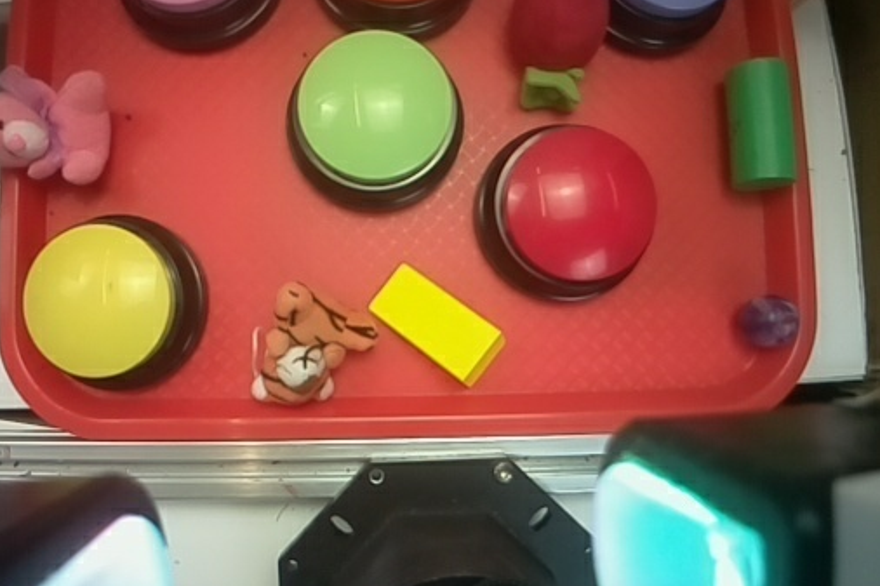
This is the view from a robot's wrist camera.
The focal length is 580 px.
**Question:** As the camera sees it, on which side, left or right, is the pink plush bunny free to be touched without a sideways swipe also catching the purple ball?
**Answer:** Left

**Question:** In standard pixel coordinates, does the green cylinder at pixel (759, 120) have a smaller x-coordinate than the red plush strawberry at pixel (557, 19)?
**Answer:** No

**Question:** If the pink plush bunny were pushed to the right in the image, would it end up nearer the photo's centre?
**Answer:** Yes

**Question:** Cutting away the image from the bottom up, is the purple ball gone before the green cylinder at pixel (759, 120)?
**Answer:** Yes

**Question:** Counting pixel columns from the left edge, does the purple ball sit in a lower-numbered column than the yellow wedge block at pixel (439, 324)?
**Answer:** No

